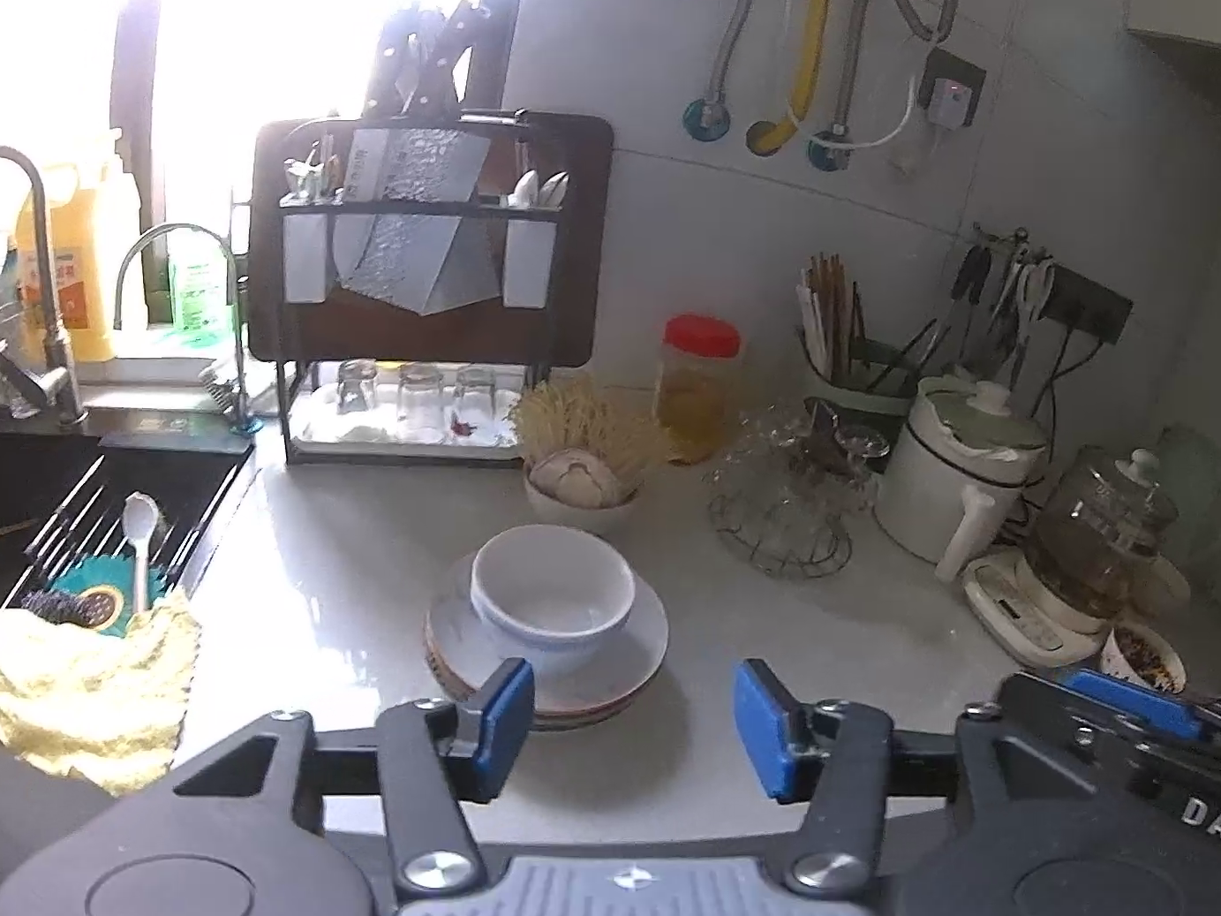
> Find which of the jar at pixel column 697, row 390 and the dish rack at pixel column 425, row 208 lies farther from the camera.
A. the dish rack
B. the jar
B
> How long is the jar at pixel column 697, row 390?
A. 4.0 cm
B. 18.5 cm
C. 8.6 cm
B
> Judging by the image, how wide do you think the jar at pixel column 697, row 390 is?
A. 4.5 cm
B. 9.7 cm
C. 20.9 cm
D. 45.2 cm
B
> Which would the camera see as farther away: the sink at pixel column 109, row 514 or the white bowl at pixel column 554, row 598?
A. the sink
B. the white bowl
A
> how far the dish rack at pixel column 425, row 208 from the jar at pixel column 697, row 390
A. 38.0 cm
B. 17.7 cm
A
